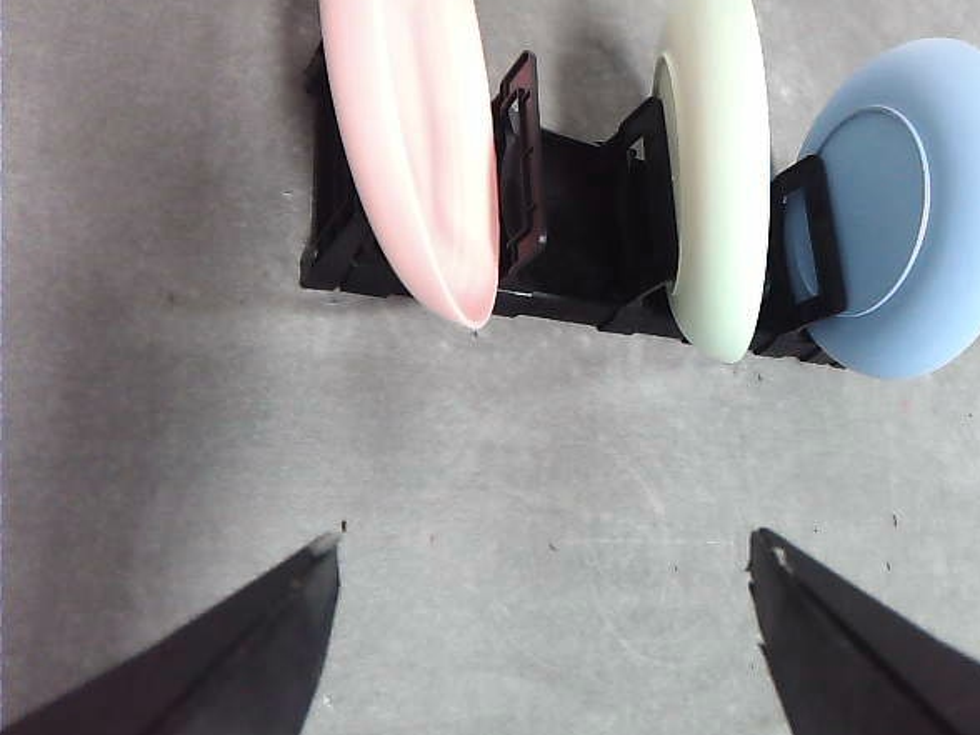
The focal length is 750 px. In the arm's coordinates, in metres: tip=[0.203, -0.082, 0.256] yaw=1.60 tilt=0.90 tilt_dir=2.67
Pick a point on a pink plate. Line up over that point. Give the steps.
Pink plate: at (427, 105)
Spot straight below the gripper: (253, 643)
Error right in the image ≈ 0.026 m
Error up in the image ≈ 0.223 m
Image right, in the arm's axes = (cos(yaw), sin(yaw)) = (cos(1.60), sin(1.60)) = (-0.029, 1.000)
Image up, in the arm's axes = (-sin(yaw), cos(yaw)) = (-1.000, -0.029)
Move = error right * image right + error up * image up = 0.026 * (-0.029, 1.000) + 0.223 * (-1.000, -0.029) = (-0.224, 0.020) m
Target = tip + move = (0.203, -0.082) + (-0.224, 0.020) = (-0.021, -0.062) m
Distance to move = sqrt((-0.224)^2 + 0.020^2) = 0.225 m
Already lined up (within 0.02 m)? 0.225 >= 0.02, so no
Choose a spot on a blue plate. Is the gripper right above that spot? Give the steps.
Blue plate: at (924, 140)
Spot straight below the gripper: (253, 643)
Error right in the image ≈ 0.261 m
Error up in the image ≈ 0.239 m
Image right, in the arm's axes = (cos(yaw), sin(yaw)) = (cos(1.60), sin(1.60)) = (-0.029, 1.000)
Image up, in the arm's axes = (-sin(yaw), cos(yaw)) = (-1.000, -0.029)
Move = error right * image right + error up * image up = 0.261 * (-0.029, 1.000) + 0.239 * (-1.000, -0.029) = (-0.247, 0.254) m
Target = tip + move = (0.203, -0.082) + (-0.247, 0.254) = (-0.044, 0.172) m
Distance to move = sqrt((-0.247)^2 + 0.254^2) = 0.354 m
Lined up (within 0.02 m)? 0.354 >= 0.02, so no
